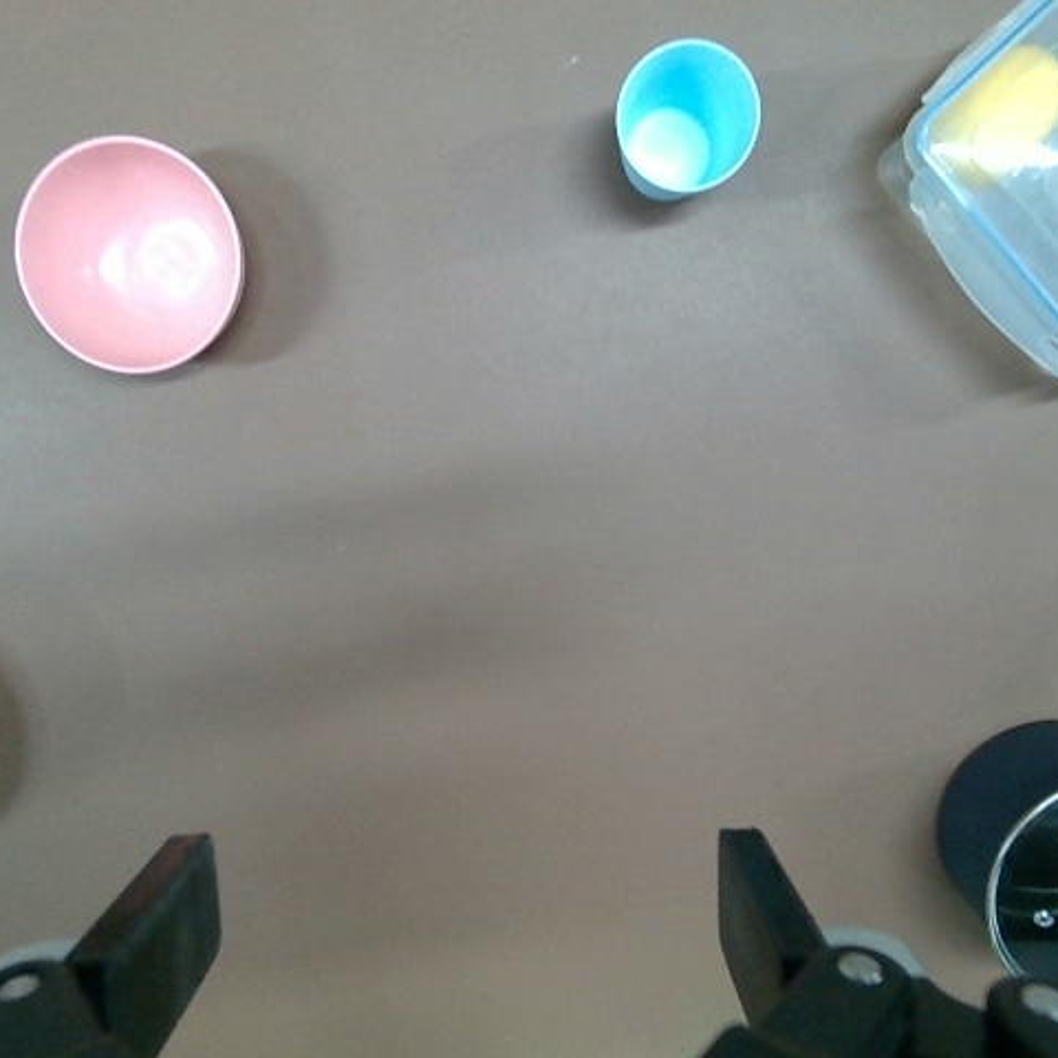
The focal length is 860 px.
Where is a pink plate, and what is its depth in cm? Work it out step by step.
Location: (128, 247)
Endpoints: (130, 137), (130, 371)
Size in pixels = 371 - 137 = 234 px
Actual size ≈ 13.9 cm
Depth = focal length · actual size / size in pixels = 860 · 13.9 / 234 = 51.1 cm
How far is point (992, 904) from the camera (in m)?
0.53
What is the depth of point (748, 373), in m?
0.56
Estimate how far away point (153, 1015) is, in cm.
12.3
